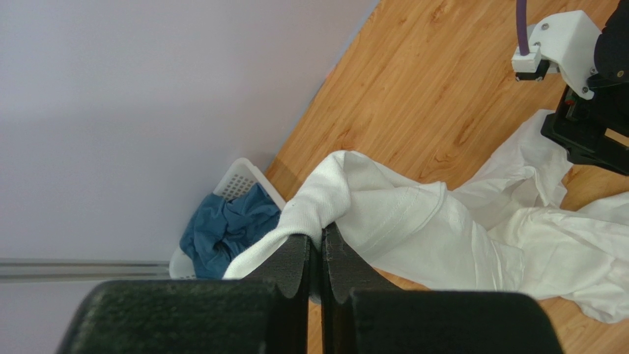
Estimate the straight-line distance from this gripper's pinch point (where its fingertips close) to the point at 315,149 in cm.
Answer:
57.2

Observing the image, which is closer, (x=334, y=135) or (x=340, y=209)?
(x=340, y=209)

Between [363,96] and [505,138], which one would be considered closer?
[505,138]

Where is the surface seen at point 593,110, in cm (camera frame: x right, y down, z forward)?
(24.8, -6.3, 28.5)

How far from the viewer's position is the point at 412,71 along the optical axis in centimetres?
61.5

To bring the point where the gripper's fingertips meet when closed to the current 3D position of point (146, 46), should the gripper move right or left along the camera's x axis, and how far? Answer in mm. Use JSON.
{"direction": "left", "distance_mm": 268}

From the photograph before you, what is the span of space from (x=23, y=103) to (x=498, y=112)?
705mm

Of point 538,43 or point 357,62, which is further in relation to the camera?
point 357,62

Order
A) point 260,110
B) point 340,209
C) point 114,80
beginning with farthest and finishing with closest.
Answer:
point 260,110 > point 114,80 > point 340,209

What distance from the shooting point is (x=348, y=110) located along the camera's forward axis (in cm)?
68.6

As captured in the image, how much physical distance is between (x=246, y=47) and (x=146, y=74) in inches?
7.13

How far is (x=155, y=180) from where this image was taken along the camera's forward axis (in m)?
0.631

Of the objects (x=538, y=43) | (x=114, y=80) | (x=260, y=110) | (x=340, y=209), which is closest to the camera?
(x=340, y=209)

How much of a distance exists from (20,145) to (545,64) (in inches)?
26.53

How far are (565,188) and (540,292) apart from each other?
0.498ft

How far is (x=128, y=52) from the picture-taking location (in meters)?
0.482

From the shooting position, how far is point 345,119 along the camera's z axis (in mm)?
686

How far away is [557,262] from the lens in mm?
387

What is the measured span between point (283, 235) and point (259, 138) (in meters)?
0.639

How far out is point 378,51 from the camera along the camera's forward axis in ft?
2.202

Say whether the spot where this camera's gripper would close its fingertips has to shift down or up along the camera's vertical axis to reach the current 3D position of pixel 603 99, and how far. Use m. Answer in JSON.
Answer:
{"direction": "up", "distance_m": 0.091}

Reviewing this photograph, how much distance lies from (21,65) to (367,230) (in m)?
0.525

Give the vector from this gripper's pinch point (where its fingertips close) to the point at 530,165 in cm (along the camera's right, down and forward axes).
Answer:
(26.1, -3.7, 24.0)

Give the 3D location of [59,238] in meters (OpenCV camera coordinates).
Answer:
(-0.478, 0.108, 0.582)

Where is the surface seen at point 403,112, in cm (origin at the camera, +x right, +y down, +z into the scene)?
(16.2, -12.9, 60.8)

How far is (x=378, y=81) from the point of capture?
0.655 m

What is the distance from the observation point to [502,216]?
40.8 cm
